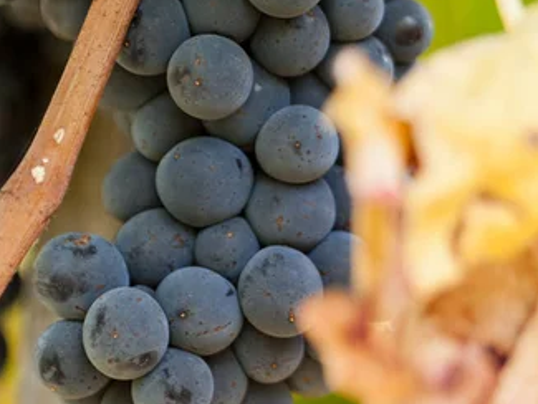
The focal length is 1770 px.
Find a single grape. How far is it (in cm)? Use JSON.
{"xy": [204, 181], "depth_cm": 30.2}
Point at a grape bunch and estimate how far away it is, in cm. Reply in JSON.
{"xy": [239, 47], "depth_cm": 30.7}
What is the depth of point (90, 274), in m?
0.295
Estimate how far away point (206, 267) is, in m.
0.302
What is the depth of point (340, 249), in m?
0.305
